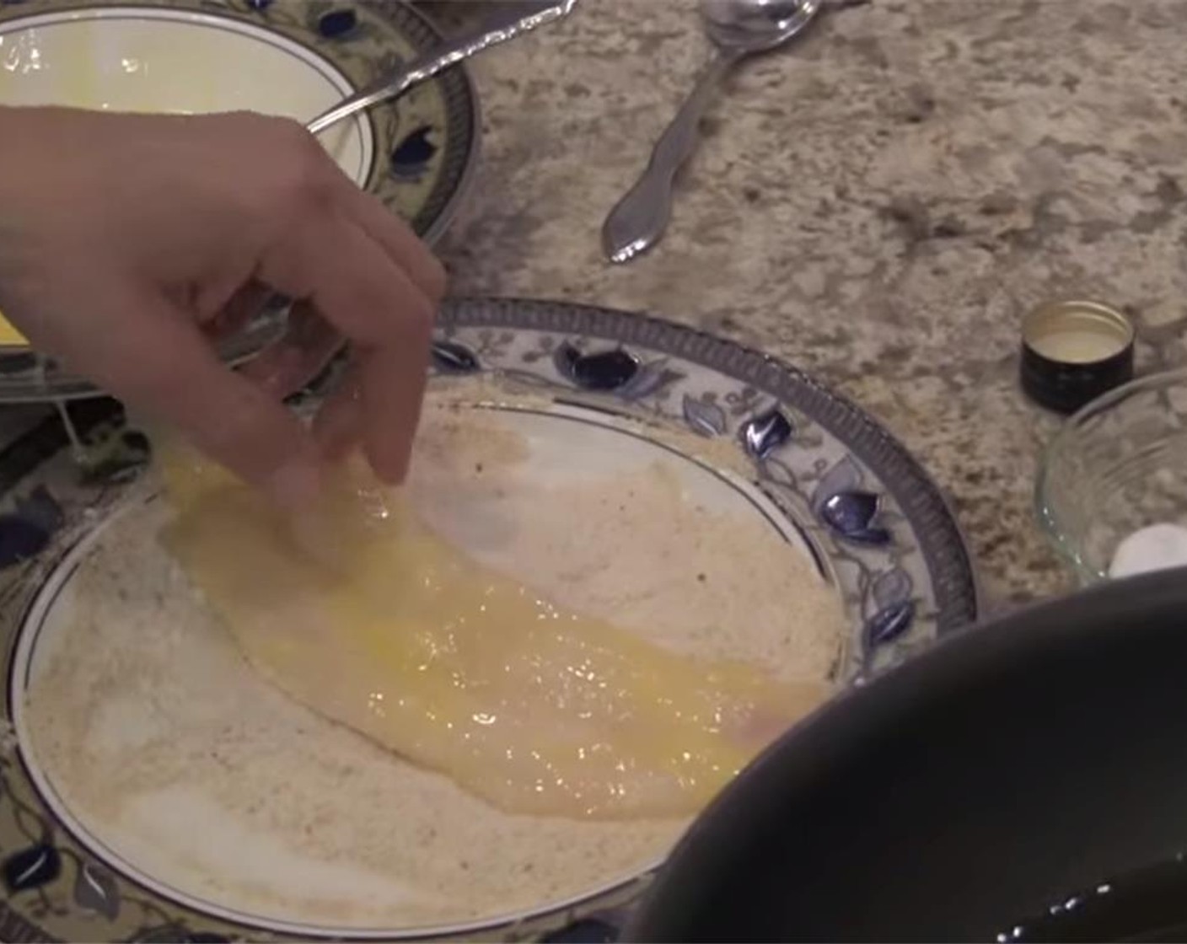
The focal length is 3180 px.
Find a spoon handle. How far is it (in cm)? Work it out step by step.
Pixel: (661, 174)
Endpoints: (614, 260), (725, 54)
Span in the image = √((725 − 614)² + (260 − 54)²) = 234 px
Physical span ≈ 8.1 cm
Distance from the camera = focal length × physical span ÷ span in the image = 3180 × 8.1 ÷ 234 = 110.1 cm
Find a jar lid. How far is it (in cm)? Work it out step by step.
Pixel: (1074, 353)
Endpoints: (1022, 381), (1131, 323)
Span in the image = √((1131 − 1022)² + (381 − 323)²) = 123 px
Physical span ≈ 3.9 cm
Distance from the camera = focal length × physical span ÷ span in the image = 3180 × 3.9 ÷ 123 = 100.8 cm
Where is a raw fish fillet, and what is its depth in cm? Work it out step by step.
Pixel: (464, 656)
Endpoints: (170, 532), (735, 769)
Span in the image = √((735 − 170)² + (769 − 532)²) = 613 px
Physical span ≈ 17.9 cm
Distance from the camera = focal length × physical span ÷ span in the image = 3180 × 17.9 ÷ 613 = 92.9 cm
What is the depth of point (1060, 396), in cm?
99.4
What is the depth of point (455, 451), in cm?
99.3
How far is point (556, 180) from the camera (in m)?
1.11
